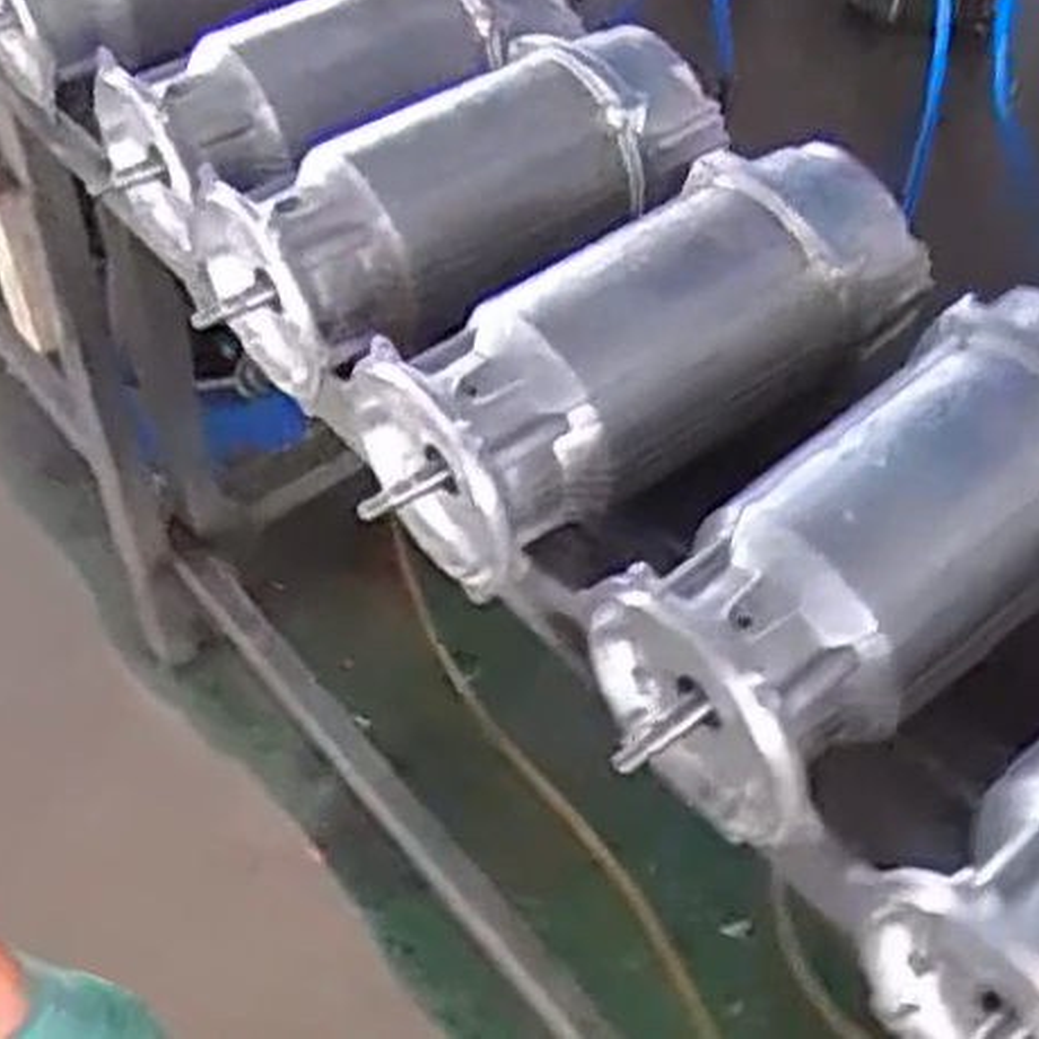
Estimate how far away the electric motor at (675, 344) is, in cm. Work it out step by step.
Edge pixels: (363, 519), (877, 177)
Actual size ≈ 32.2 cm
Size in the image = √((877 − 363)² + (519 − 177)²) = 617 px
Focal length ≈ 1420 px
Distance from the camera = focal length × actual size / size in the image = 1420 × 32.2 / 617 = 74.1 cm
